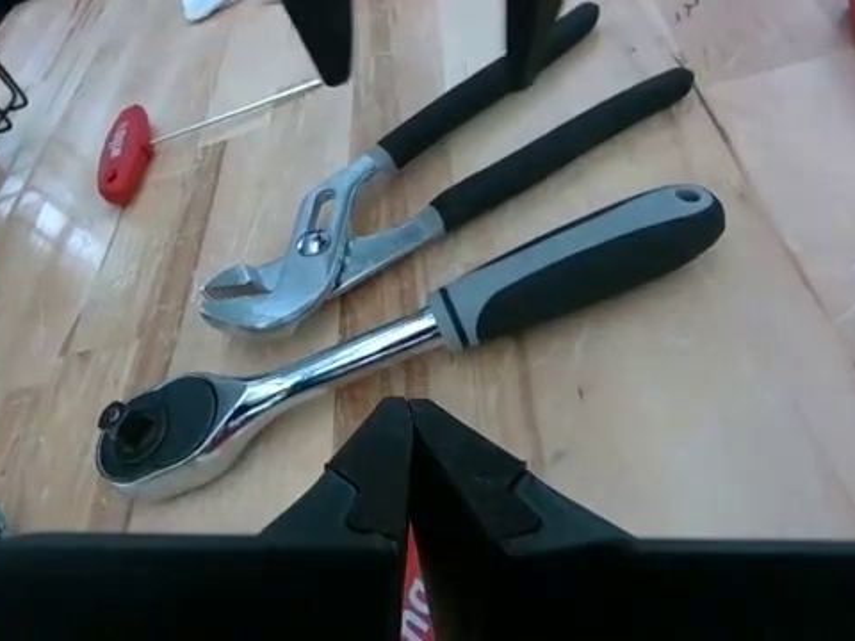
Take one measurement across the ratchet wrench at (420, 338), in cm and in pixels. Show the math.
True size ~ 19.1 cm
Opposite edges: (98, 467), (721, 218)
Size in the image = sqrt((721 - 98)**2 + (467 - 218)**2) = 671 px
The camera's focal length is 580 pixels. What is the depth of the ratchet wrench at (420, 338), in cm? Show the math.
Depth = focal length * true size / size in the image = 580 * 19.1 / 671 = 16.5 cm
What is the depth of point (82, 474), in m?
0.204
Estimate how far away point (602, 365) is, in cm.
15.8
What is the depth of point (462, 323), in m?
0.162
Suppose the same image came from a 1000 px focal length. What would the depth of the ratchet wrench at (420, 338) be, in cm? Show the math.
Depth = focal length * true size / size in the image = 1000 * 19.1 / 671 = 28.5 cm
